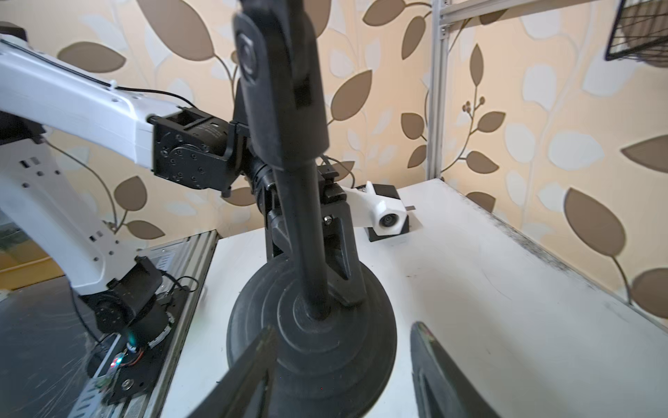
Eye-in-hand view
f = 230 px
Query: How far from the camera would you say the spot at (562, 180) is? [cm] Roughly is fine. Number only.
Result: 42
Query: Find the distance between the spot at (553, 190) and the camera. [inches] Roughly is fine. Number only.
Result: 17
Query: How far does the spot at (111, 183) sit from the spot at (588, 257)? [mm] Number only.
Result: 1075
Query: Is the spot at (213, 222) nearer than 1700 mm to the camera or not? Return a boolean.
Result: True
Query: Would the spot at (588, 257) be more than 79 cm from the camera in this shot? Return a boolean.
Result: False
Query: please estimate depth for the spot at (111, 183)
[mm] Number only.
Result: 624
